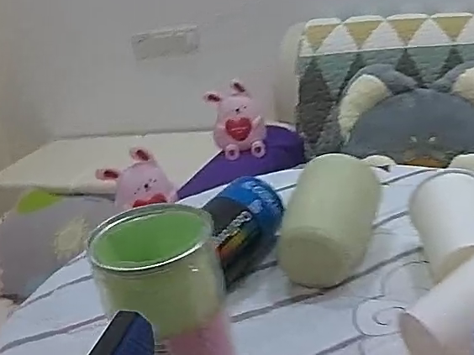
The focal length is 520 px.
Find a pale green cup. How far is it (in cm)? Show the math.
Pixel: (328, 227)
Opposite edges: (285, 211), (373, 233)
Size in the image = √((373 − 285)² + (233 − 211)²) = 91 px
Real size ≈ 7.3 cm
Depth = focal length × real size / size in the image = 520 × 7.3 / 91 = 41.7 cm
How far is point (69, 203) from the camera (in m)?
1.259
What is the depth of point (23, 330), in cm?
38.2
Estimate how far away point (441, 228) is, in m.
0.371
